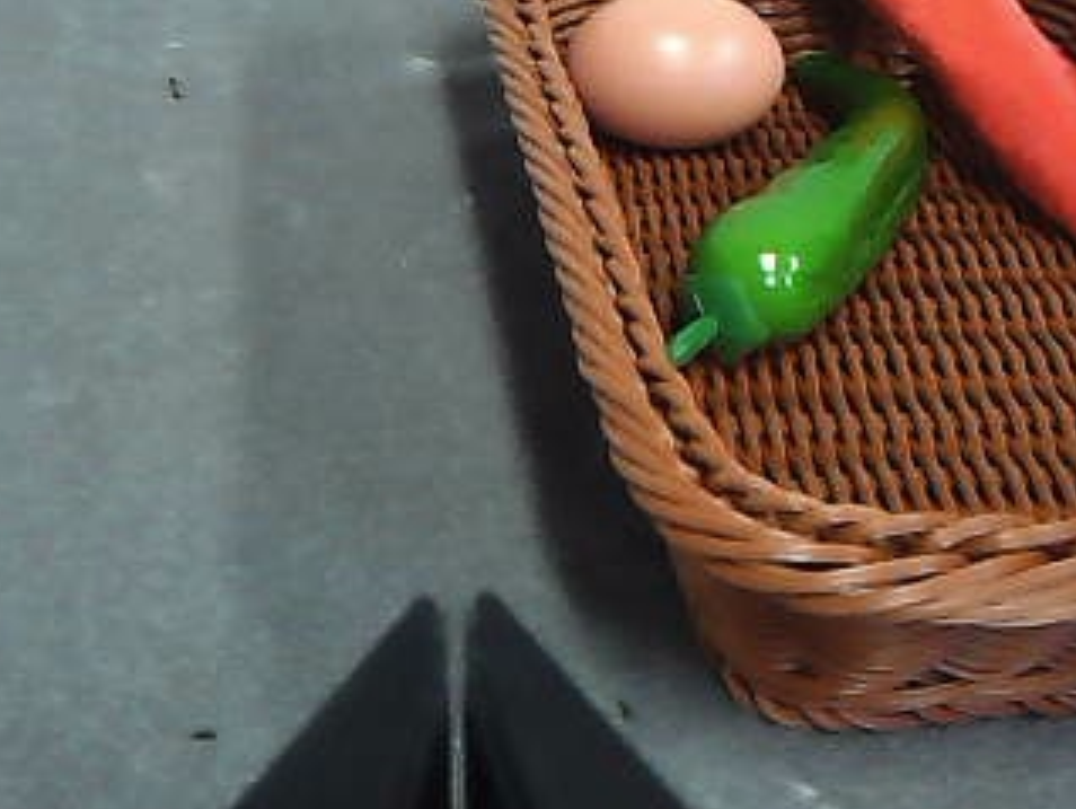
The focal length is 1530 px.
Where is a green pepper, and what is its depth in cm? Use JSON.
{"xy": [807, 225], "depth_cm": 33.6}
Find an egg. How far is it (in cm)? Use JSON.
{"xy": [678, 62], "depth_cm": 40.5}
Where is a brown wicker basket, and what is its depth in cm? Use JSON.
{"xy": [1043, 590], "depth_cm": 21.5}
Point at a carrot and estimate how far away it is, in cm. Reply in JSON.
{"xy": [996, 62], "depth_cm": 40.0}
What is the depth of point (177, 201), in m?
0.41
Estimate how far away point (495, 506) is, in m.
0.32
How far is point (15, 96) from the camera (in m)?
0.45
